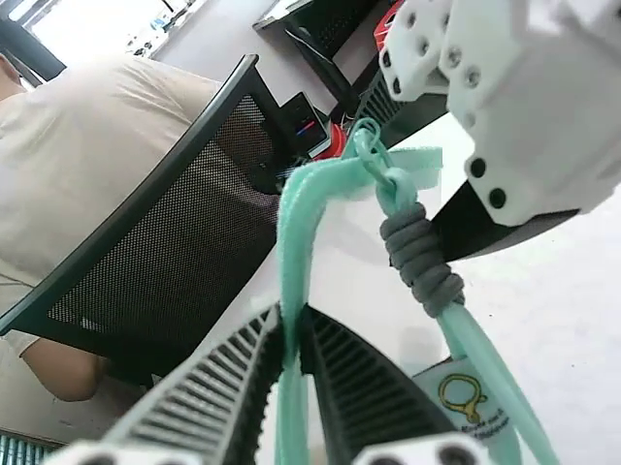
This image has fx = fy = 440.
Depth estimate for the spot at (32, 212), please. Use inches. I'd say 23.8 in.
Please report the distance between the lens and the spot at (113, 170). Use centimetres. Approximately 64.5 cm.
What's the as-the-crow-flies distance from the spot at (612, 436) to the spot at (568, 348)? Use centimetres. Close to 5.2 cm.
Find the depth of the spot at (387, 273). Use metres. I'd estimate 0.378 m.
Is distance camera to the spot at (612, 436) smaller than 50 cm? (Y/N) Y
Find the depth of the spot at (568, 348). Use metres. 0.258 m from the camera.
